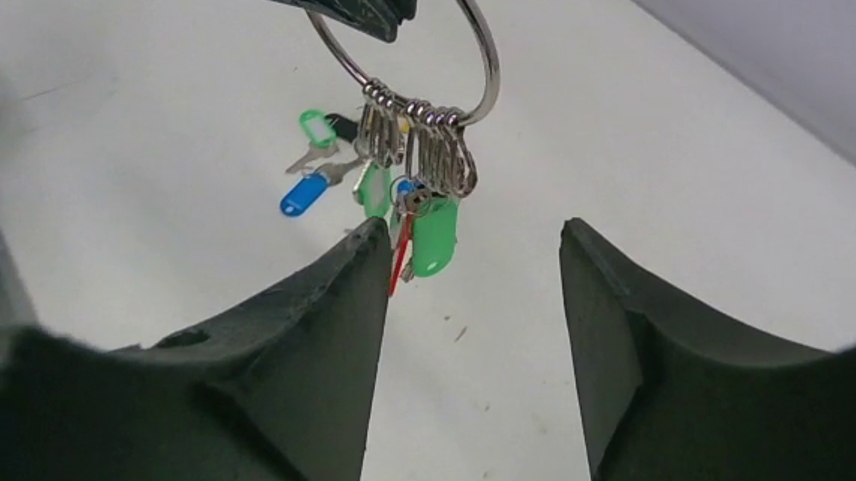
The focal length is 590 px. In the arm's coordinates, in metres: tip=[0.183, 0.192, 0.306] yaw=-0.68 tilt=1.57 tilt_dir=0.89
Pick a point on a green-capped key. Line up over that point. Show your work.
Green-capped key: pixel (435, 228)
Where the gripper would land: (413, 474)
Error right in the image ≈ -0.006 m (measured parallel to the ground, though from here the point appears right of the landing spot)
Error up in the image ≈ 0.058 m
Image right, in the arm's axes = (cos(yaw), sin(yaw)) = (cos(-0.68), sin(-0.68)) = (0.778, -0.629)
Image up, in the arm's axes = (-sin(yaw), cos(yaw)) = (0.629, 0.778)
Move = error right × image right + error up × image up = -0.006 × (0.778, -0.629) + 0.058 × (0.629, 0.778) = (0.032, 0.049) m
Goal = tip + move = (0.183, 0.192) + (0.032, 0.049) = (0.215, 0.241) m
Length of the move = √(0.032² + 0.049²) = 0.059 m
Lined up to begin with (within 0.02 m)? 0.059 ≥ 0.02, so no
